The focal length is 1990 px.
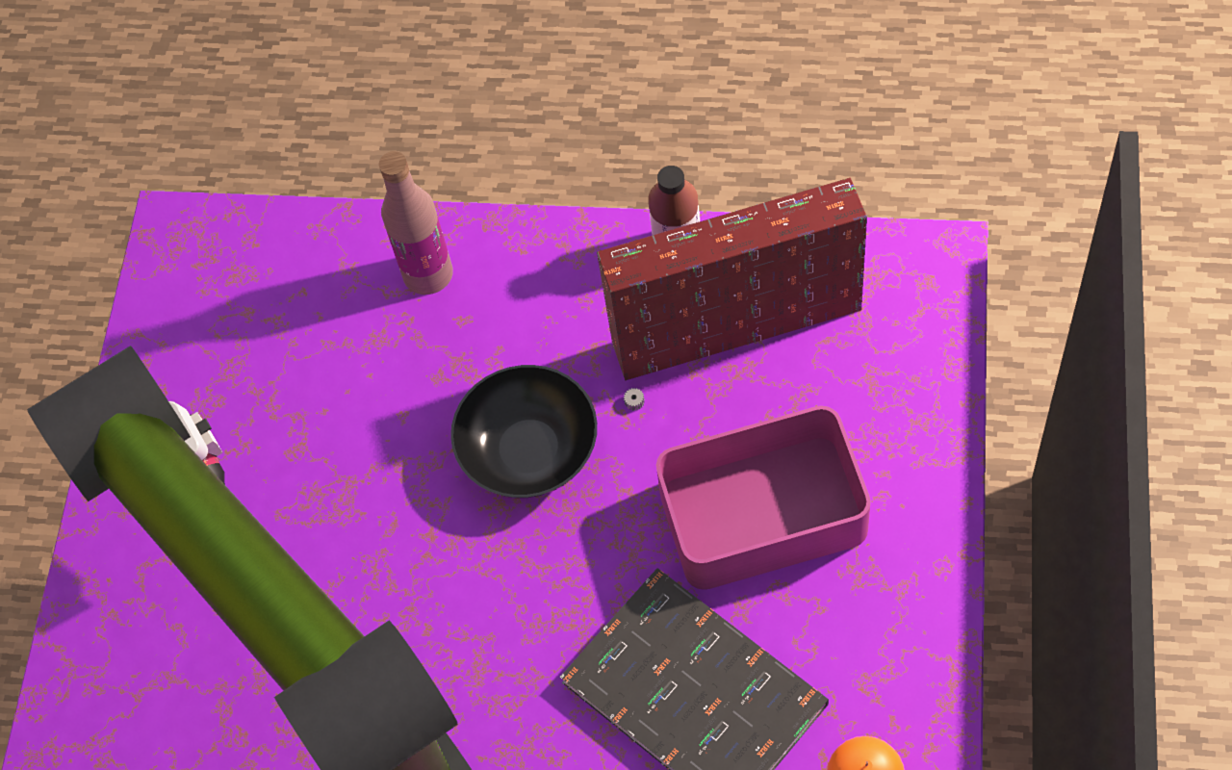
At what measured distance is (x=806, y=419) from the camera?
214.5 centimetres

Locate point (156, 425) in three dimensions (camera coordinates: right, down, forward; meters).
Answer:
(-0.406, 0.036, 1.757)

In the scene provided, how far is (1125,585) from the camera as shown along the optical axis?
1942mm

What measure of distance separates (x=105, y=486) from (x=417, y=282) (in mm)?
598

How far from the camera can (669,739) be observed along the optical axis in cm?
203.4

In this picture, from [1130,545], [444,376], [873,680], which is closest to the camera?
[1130,545]

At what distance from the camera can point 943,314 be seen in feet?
7.406

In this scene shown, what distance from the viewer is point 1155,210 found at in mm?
3128

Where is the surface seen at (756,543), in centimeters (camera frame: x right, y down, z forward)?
(15.1, 17.1, 214.3)

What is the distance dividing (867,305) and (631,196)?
1.005 metres

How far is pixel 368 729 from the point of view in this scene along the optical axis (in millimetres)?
1525

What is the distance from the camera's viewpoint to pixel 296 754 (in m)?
2.078

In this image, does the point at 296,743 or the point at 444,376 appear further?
the point at 444,376

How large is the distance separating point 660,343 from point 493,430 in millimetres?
213

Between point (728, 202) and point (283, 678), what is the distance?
175.3cm

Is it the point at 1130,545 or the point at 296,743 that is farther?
the point at 296,743

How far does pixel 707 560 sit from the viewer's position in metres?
2.061

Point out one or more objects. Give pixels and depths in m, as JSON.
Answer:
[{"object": "bottle", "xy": [413, 229], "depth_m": 2.200}, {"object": "bowl", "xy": [524, 431], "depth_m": 2.226}]
